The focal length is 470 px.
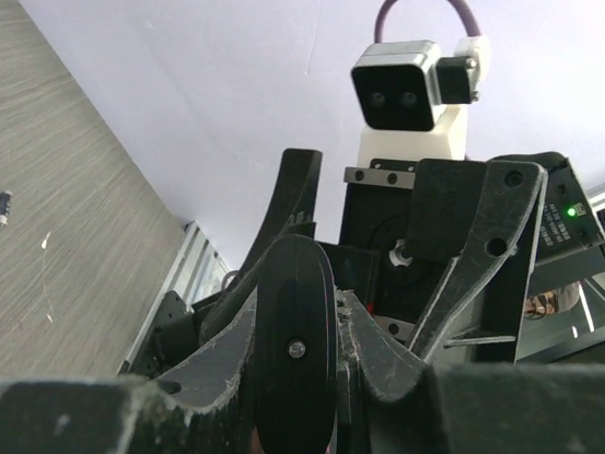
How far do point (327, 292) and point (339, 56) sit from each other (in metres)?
0.71

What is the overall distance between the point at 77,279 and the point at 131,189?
228mm

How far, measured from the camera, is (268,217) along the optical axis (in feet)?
0.83

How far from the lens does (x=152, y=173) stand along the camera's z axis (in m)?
0.79

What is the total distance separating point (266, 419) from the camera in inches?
3.45

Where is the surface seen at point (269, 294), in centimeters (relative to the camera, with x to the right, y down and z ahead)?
(-0.6, 1.2, 8.3)

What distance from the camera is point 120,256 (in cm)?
61.5

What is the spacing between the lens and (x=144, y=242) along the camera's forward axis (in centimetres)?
68.7

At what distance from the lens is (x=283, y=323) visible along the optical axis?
82 mm

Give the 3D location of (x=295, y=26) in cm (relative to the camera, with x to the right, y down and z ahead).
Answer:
(-1.0, -30.1, 71.5)

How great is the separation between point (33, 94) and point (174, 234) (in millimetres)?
283

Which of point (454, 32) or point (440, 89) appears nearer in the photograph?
point (440, 89)

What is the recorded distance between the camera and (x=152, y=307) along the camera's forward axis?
0.63 metres

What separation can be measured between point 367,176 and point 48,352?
35.7 cm

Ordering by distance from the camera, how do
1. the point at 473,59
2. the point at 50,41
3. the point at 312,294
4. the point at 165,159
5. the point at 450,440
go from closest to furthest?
the point at 450,440, the point at 312,294, the point at 473,59, the point at 50,41, the point at 165,159

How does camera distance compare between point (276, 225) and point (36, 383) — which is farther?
point (276, 225)

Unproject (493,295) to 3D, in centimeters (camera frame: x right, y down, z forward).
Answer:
(8.6, 3.1, 20.9)

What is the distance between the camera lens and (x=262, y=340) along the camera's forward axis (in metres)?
0.09

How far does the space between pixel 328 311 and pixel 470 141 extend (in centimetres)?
78.3

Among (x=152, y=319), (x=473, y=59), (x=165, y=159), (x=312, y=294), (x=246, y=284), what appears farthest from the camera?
(x=165, y=159)

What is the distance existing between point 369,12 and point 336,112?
0.15 meters

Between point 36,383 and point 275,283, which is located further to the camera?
point 275,283

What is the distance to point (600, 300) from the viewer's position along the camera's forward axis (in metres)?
4.66
